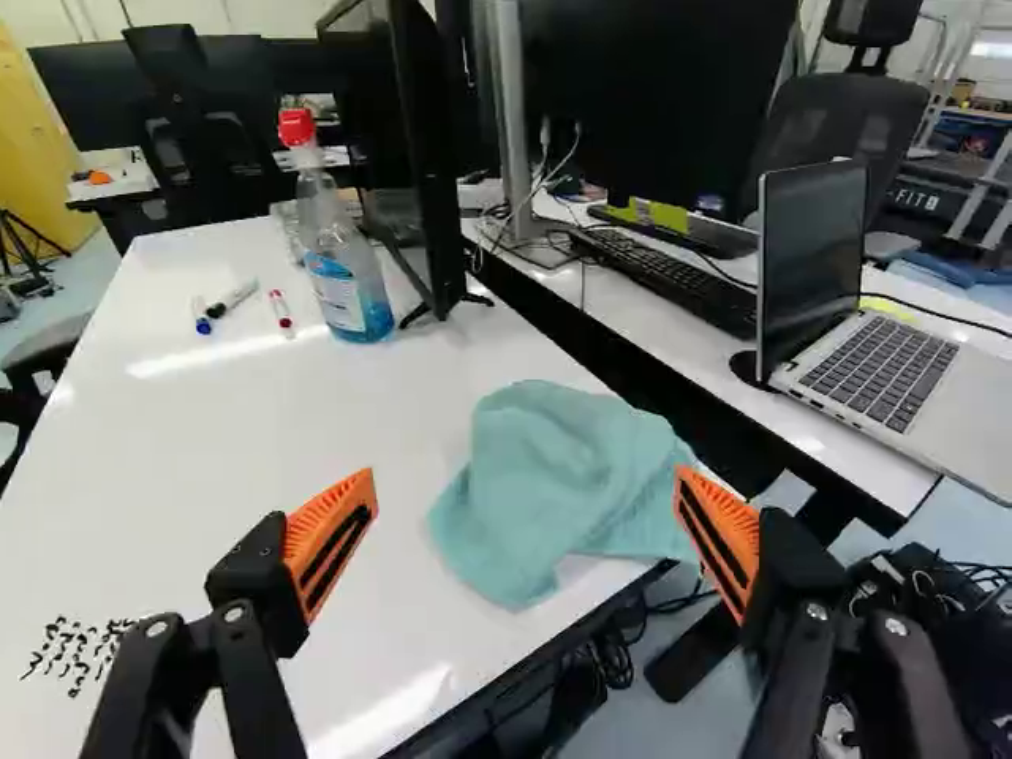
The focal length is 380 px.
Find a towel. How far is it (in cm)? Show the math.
Location: (566, 473)
Edges: (429, 520), (686, 449)
Span in pixels = √((686 - 429)² + (520 - 449)²) = 267 px
Physical span ≈ 23.0 cm
Depth = focal length · physical span / span in pixels = 380 · 23.0 / 267 = 32.7 cm
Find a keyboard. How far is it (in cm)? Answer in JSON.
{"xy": [883, 372], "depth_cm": 44.5}
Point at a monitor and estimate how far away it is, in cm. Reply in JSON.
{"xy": [666, 83], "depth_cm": 51.1}
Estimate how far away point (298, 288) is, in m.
0.666
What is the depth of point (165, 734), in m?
0.085
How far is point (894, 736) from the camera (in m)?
0.080
